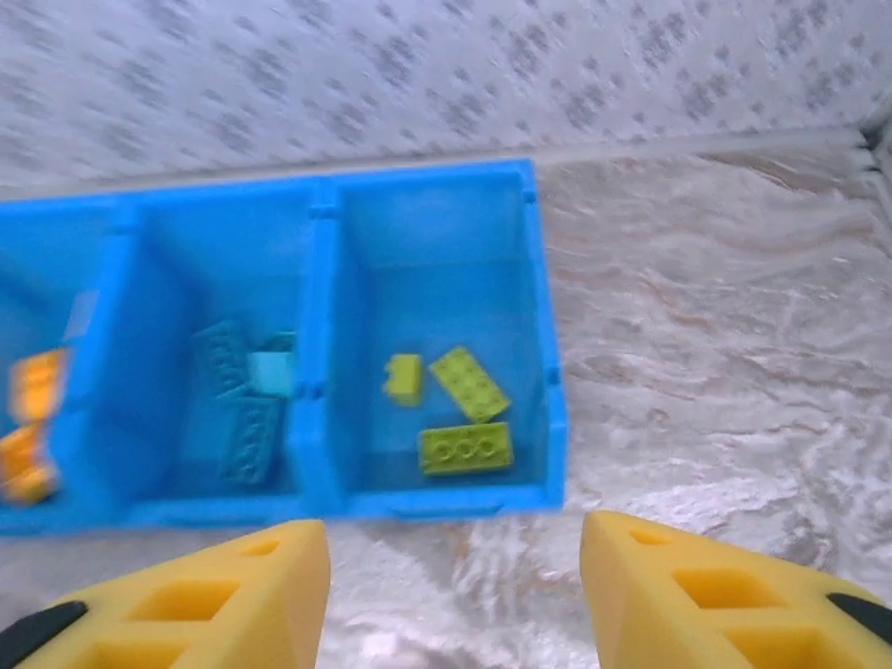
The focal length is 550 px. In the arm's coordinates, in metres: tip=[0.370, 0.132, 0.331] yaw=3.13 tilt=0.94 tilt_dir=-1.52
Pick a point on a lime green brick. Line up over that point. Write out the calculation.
Lime green brick: pixel (463, 449)
Going straight down, the gripper lands at: (492, 606)
Gap right in the image ≈ -0.016 m
Gap up in the image ≈ 0.103 m
Image right, in the arm's axes = (cos(yaw), sin(yaw)) = (cos(3.13), sin(3.13)) = (-1.000, 0.012)
Image up, in the arm's axes = (-sin(yaw), cos(yaw)) = (-0.012, -1.000)
Move = gap right * image right + gap up * image up = -0.016 * (-1.000, 0.012) + 0.103 * (-0.012, -1.000) = (0.015, -0.103) m
Goal = tip + move = (0.370, 0.132) + (0.015, -0.103) = (0.385, 0.029) m
Length of the move = sqrt(0.015^2 + (-0.103)^2) = 0.104 m
Lined up before moving (within 0.02 m)? 0.104 >= 0.02, so no
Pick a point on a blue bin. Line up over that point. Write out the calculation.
Blue bin: pixel (428, 264)
Going straight down, the gripper lands at: (492, 606)
Gap right in the image ≈ -0.043 m
Gap up in the image ≈ 0.276 m
Image right, in the arm's axes = (cos(yaw), sin(yaw)) = (cos(3.13), sin(3.13)) = (-1.000, 0.012)
Image up, in the arm's axes = (-sin(yaw), cos(yaw)) = (-0.012, -1.000)
Move = gap right * image right + gap up * image up = -0.043 * (-1.000, 0.012) + 0.276 * (-0.012, -1.000) = (0.040, -0.277) m
Goal = tip + move = (0.370, 0.132) + (0.040, -0.277) = (0.410, -0.145) m
Length of the move = sqrt(0.040^2 + (-0.277)^2) = 0.280 m
Lined up before moving (within 0.02 m)? 0.280 >= 0.02, so no
